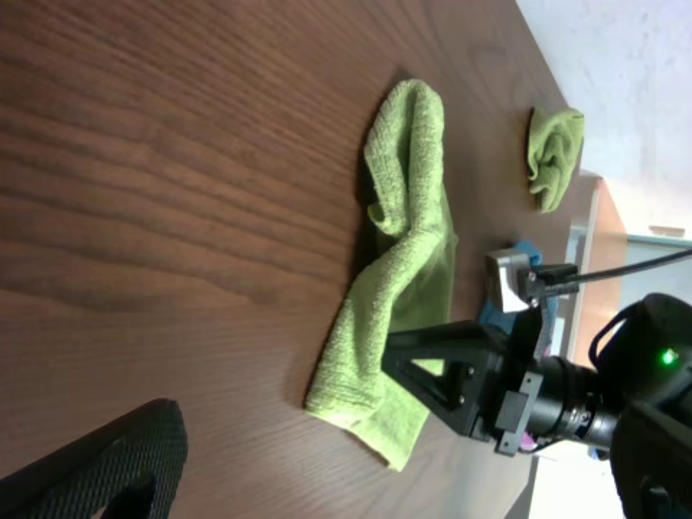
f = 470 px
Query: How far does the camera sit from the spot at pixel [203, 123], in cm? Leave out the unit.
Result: 22.3
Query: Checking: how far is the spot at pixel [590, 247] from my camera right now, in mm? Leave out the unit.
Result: 1260
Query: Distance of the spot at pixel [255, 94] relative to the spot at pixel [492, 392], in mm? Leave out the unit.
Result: 235
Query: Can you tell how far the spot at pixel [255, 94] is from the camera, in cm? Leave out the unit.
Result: 24.5
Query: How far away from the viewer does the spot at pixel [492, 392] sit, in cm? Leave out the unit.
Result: 30.7
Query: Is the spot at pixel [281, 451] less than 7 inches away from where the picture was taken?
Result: no
